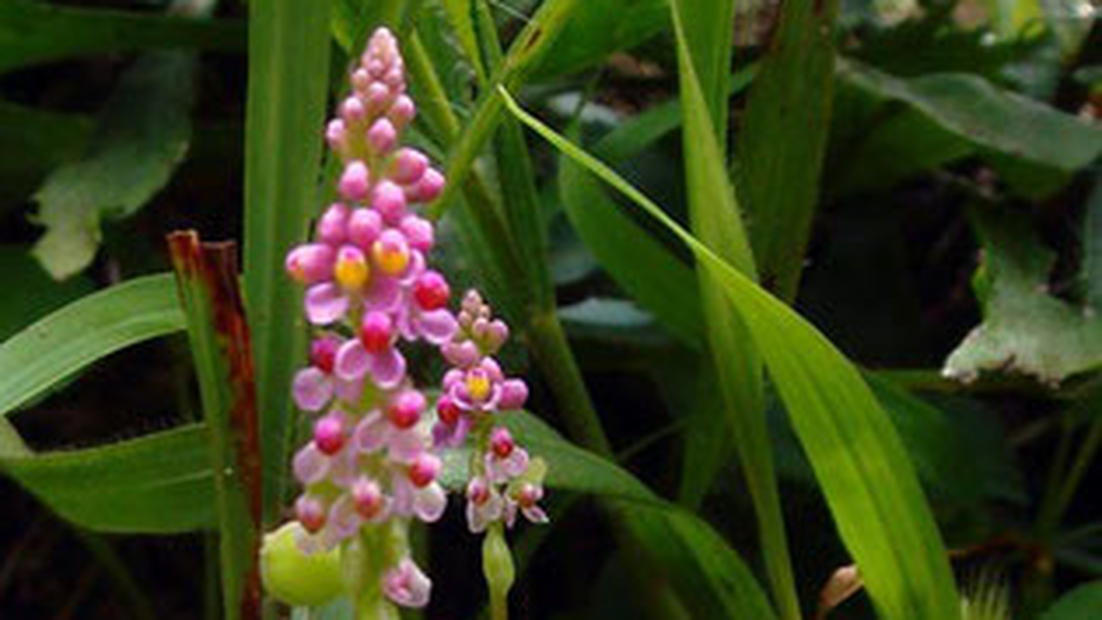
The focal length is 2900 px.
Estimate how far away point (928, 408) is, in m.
0.23
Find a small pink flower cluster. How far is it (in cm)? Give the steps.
Pixel: (379, 327)
Opposite edges: (372, 40), (414, 600)
Size in pixels = √((414 - 372)² + (600 - 40)²) = 562 px
Real size ≈ 3.1 cm
Distance = focal length · real size / size in pixels = 2900 · 3.1 / 562 = 16.0 cm
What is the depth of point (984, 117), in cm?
23.8
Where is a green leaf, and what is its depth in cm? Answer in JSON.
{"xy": [848, 467], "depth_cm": 20.3}
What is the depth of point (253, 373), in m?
0.19
